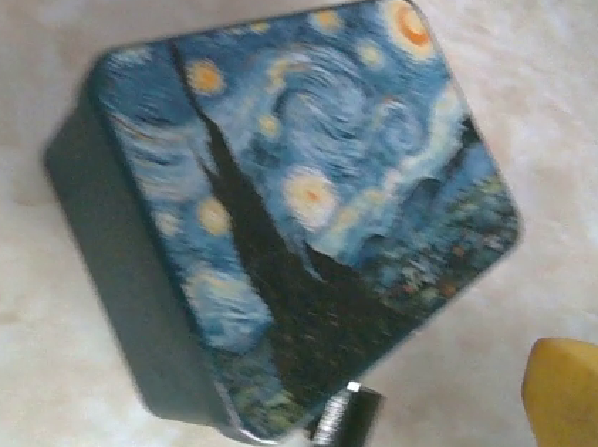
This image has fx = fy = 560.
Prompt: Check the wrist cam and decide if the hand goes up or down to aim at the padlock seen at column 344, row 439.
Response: Down.

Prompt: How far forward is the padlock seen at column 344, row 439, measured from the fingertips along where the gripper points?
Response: Around 0.10 metres.

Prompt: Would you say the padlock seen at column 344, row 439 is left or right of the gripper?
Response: Right.

